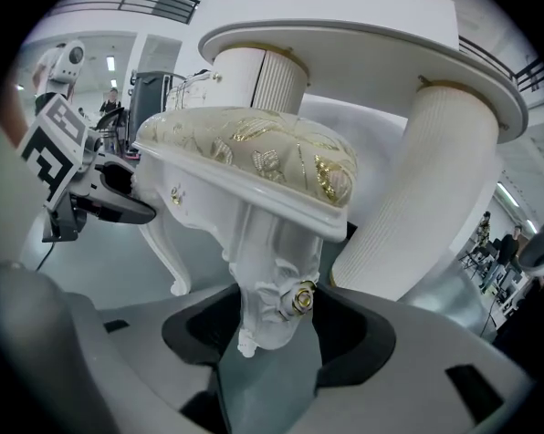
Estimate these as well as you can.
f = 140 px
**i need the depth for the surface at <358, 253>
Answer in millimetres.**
approx. 380 millimeters

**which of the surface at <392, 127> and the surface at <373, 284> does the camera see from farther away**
the surface at <392, 127>

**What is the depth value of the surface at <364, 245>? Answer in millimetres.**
approx. 362 millimeters

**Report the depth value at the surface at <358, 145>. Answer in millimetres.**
approx. 609 millimeters

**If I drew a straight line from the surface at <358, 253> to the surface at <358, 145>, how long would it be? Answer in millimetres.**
approx. 576 millimeters

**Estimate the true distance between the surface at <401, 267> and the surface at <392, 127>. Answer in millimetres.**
approx. 660 millimeters

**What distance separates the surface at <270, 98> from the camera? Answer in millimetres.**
approx. 364 millimeters

